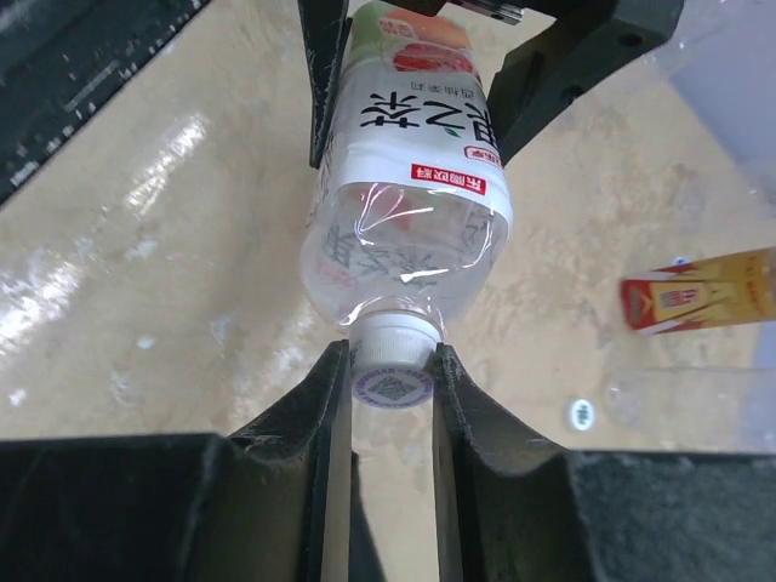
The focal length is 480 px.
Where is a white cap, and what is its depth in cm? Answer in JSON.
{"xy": [392, 342], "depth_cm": 14.0}
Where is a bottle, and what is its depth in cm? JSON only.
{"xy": [410, 223], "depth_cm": 15.7}
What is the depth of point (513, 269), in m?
0.441
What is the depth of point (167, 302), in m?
0.307
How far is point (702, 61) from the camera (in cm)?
61.3
